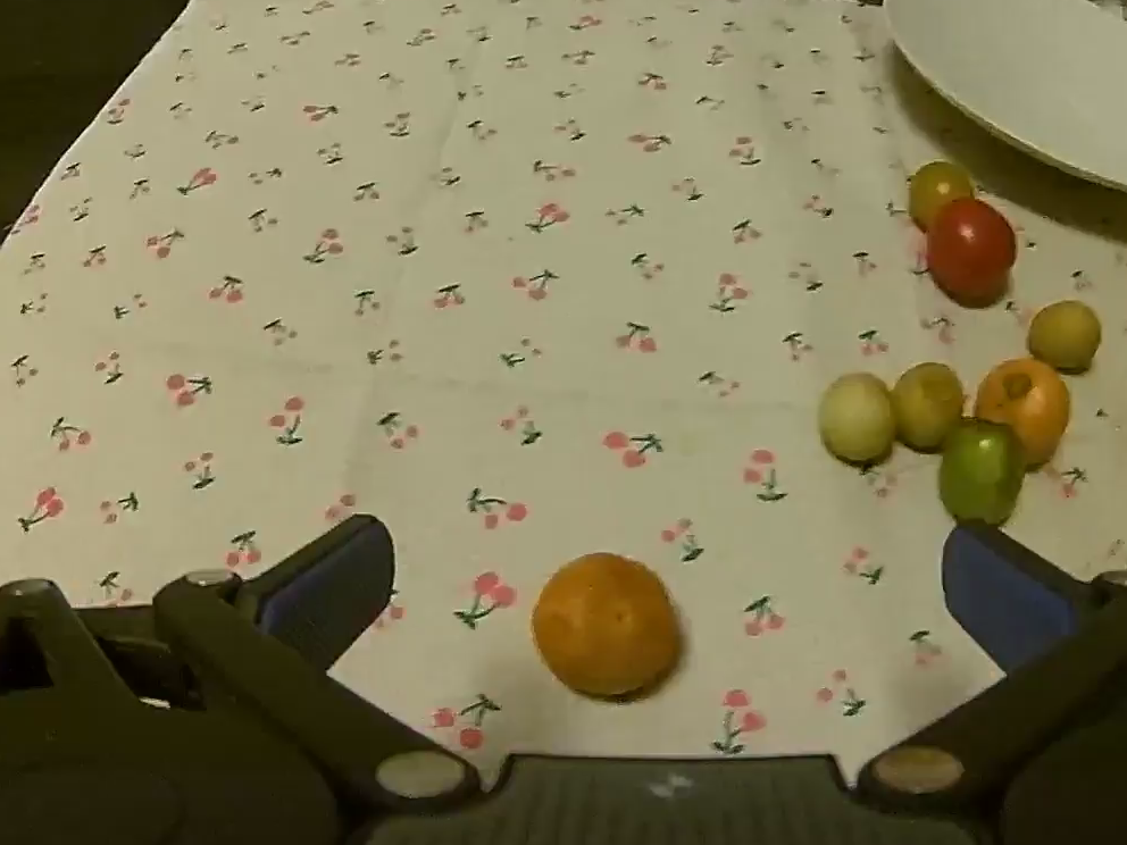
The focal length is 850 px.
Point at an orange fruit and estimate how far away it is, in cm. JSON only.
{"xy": [607, 639], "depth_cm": 19.7}
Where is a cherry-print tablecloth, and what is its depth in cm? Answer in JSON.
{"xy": [453, 245], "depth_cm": 31.0}
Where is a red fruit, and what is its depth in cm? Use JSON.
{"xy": [970, 248], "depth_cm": 31.1}
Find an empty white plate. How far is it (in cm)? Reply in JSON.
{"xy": [1067, 81], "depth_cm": 44.8}
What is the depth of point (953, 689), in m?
0.217
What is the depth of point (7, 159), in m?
0.542
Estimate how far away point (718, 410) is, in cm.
27.6
